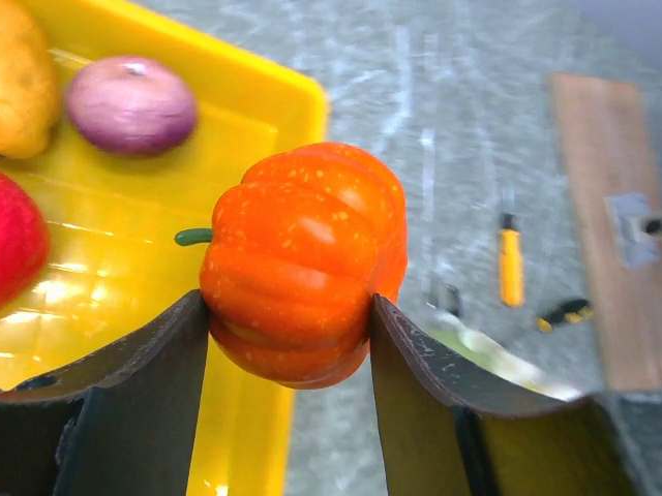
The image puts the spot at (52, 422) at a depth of 54 millimeters.
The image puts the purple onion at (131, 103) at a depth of 251 millimeters.
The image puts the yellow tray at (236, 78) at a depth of 307 millimeters.
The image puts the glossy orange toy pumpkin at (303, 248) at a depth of 122 millimeters.
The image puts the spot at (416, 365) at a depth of 88 millimeters.
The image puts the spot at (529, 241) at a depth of 530 millimeters.
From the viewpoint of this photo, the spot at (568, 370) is 535 millimeters away.
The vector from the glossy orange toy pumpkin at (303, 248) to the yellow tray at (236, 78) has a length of 227 millimeters.
